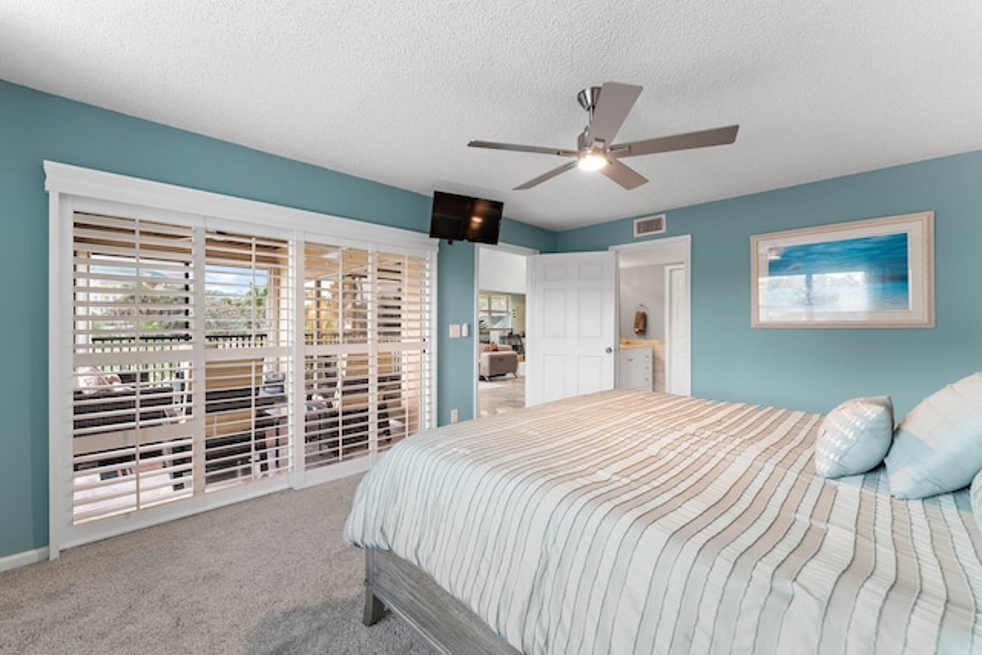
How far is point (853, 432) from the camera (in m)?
1.310
